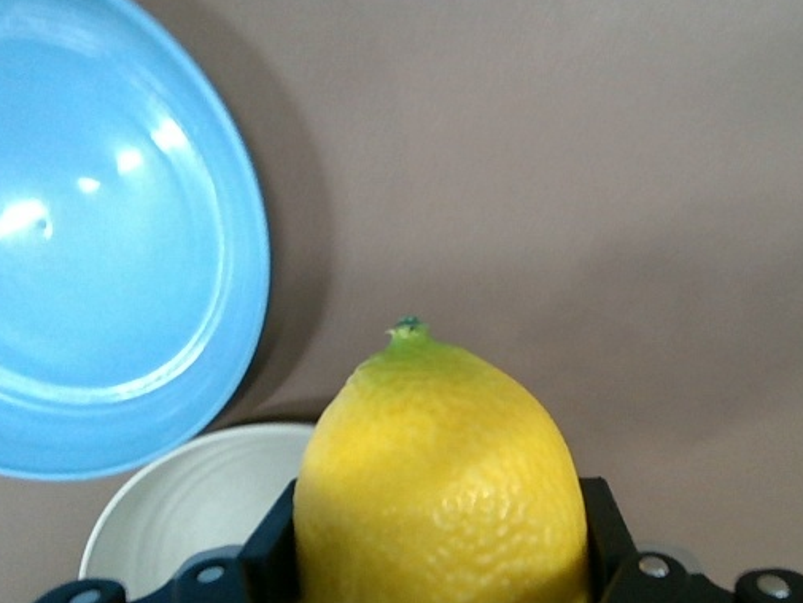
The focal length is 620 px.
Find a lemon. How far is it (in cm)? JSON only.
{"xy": [439, 517], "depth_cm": 11.9}
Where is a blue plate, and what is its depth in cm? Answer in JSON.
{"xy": [124, 255], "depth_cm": 24.4}
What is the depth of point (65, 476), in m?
0.259
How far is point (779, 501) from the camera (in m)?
0.258
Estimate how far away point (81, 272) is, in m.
0.248
